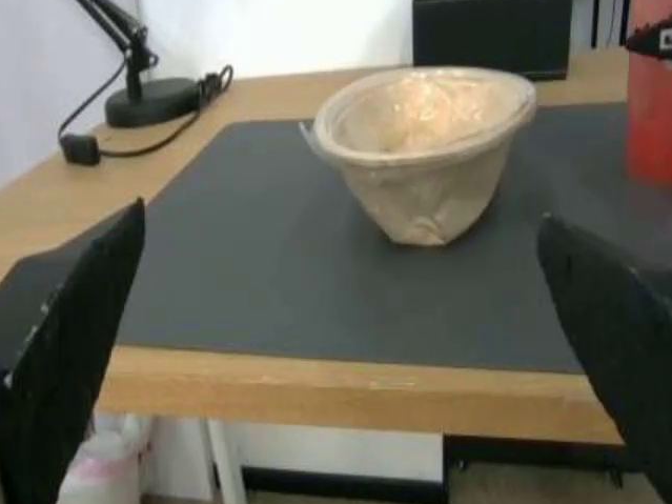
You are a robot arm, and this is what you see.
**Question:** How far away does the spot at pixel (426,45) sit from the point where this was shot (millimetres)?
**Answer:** 679 millimetres.

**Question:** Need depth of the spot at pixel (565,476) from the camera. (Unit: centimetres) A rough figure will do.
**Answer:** 123 centimetres.

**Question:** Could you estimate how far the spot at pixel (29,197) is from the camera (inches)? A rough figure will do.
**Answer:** 21 inches.

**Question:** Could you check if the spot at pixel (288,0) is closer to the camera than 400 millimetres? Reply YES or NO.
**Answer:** NO.

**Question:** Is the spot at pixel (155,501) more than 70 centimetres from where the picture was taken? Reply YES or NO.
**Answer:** YES.

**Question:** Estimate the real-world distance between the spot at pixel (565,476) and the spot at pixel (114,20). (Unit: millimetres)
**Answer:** 1187 millimetres.

